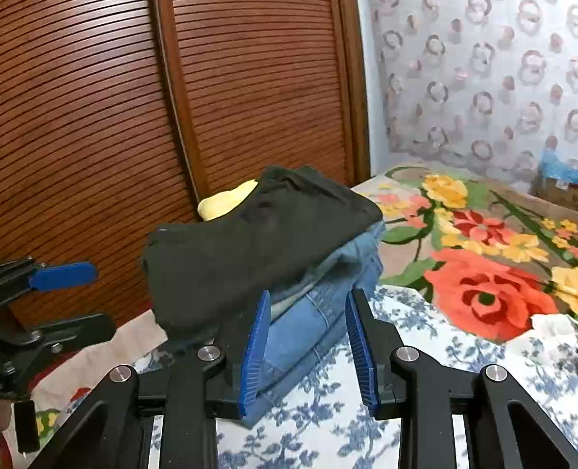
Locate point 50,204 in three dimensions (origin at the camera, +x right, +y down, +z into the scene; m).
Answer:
(-0.623, -0.070, 0.627)

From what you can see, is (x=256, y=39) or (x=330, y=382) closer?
(x=330, y=382)

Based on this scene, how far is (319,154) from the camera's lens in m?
1.261

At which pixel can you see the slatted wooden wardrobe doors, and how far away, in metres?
(92, 85), 0.608 metres

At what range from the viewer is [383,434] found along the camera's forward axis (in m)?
0.231

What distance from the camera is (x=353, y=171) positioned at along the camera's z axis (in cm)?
147.5

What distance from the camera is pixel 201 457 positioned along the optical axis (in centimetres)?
4.9

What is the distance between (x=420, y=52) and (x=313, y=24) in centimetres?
100.2

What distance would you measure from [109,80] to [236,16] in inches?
17.58

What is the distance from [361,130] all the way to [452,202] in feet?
1.936

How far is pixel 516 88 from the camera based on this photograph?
1259mm

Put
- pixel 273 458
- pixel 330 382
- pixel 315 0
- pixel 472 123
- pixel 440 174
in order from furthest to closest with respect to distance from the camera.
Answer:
pixel 472 123
pixel 440 174
pixel 315 0
pixel 330 382
pixel 273 458

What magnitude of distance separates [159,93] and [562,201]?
5.982ft

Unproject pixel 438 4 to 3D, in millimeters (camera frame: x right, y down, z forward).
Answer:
(881, -1394, 1321)

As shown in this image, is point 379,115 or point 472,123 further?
point 379,115

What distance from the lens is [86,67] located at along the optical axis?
576 mm

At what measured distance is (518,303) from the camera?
596mm

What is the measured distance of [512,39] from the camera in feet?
3.673
